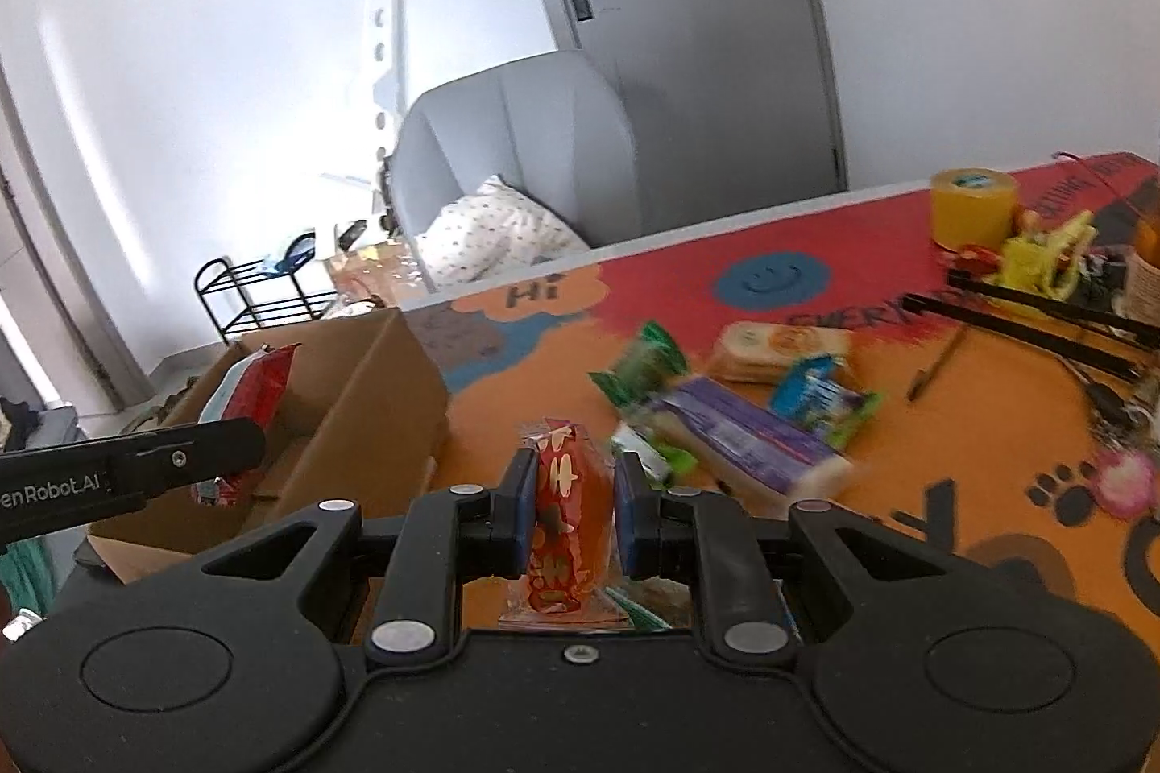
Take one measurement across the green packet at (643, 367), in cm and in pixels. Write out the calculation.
True size ≈ 5.5 cm
Edge pixels: (608, 398), (675, 341)
Size in pixels = √((675 - 608)² + (398 - 341)²) = 88 px
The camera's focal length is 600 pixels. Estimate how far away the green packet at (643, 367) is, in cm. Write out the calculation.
Distance = focal length × true size / size in pixels = 600 × 5.5 / 88 = 37.5 cm
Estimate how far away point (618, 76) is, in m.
1.846
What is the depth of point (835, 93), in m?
1.808
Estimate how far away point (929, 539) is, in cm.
23.6
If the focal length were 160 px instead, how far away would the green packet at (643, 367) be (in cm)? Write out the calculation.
Distance = focal length × true size / size in pixels = 160 × 5.5 / 88 = 10.0 cm
